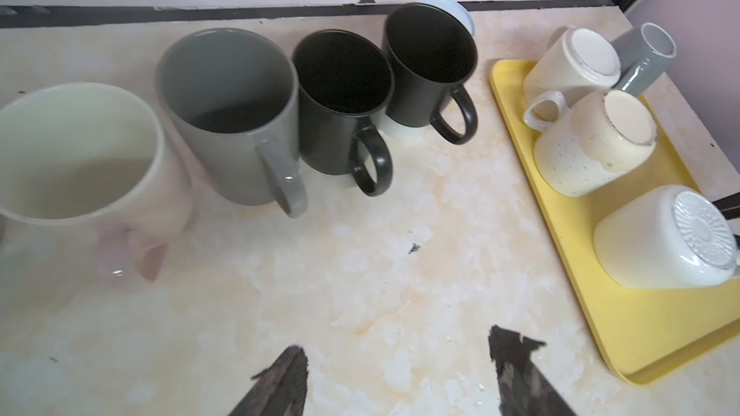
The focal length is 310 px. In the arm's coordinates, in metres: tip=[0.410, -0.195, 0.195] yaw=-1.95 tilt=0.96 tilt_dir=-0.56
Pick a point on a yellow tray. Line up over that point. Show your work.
Yellow tray: at (653, 329)
Going straight down, the gripper lands at: (339, 360)
Offset right in the image ≈ 0.338 m
Offset up in the image ≈ 0.024 m
Image right, in the arm's axes = (cos(yaw), sin(yaw)) = (cos(-1.95), sin(-1.95)) = (-0.370, -0.929)
Image up, in the arm's axes = (-sin(yaw), cos(yaw)) = (0.929, -0.370)
Move = offset right × image right + offset up × image up = 0.338 × (-0.370, -0.929) + 0.024 × (0.929, -0.370) = (-0.103, -0.323) m
Goal = tip + move = (0.410, -0.195) + (-0.103, -0.323) = (0.307, -0.518) m
Length of the move = √((-0.103)² + (-0.323)²) = 0.339 m
Lined up to begin with (within 0.02 m)? 0.339 ≥ 0.02, so no
